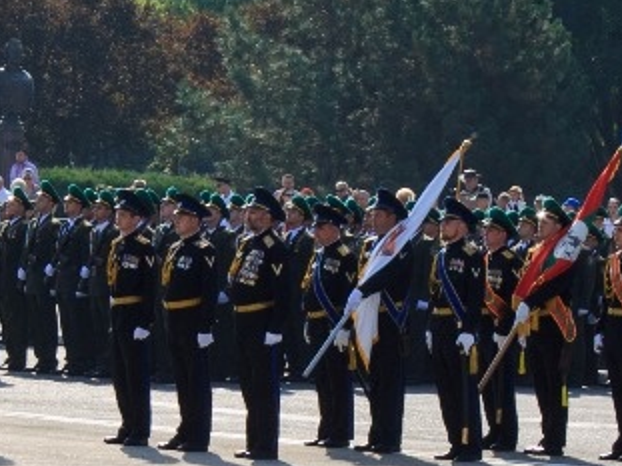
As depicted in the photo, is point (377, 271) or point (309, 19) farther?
point (309, 19)

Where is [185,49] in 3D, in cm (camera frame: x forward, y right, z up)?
(7621, -326, 478)

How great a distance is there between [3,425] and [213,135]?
42.6m

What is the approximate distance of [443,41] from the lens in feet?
198

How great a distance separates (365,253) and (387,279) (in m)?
0.55

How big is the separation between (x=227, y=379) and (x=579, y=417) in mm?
5036

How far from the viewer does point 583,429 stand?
2378 cm

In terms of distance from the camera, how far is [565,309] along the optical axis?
21.7 m

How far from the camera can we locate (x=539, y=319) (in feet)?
71.0

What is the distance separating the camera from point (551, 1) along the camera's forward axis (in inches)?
2555

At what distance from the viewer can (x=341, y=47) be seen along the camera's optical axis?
2419 inches

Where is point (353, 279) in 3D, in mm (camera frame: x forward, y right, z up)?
(21766, 314, -343)

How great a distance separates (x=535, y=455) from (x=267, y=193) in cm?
279

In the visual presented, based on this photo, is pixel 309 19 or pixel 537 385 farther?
pixel 309 19

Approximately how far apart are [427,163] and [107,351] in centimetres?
3218

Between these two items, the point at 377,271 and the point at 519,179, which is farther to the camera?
the point at 519,179

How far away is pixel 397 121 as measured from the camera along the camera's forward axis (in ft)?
198

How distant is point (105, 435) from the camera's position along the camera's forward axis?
72.9 feet

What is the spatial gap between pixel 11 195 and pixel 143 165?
4422 centimetres

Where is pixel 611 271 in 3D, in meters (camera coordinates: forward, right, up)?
(21.61, 2.23, -0.28)

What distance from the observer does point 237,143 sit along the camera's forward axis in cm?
6358
